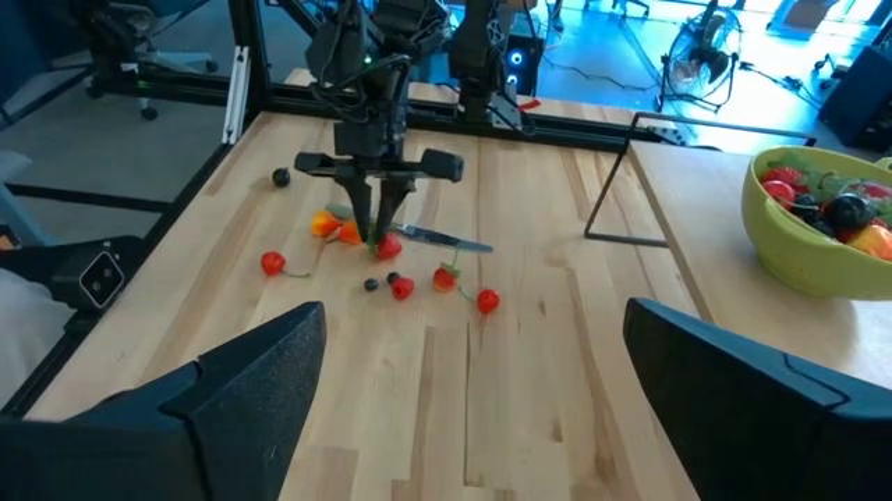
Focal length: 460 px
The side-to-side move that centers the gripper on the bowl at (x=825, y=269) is 24 cm right.
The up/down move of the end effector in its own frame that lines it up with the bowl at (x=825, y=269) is 6 cm down.
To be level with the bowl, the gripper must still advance 18 cm.
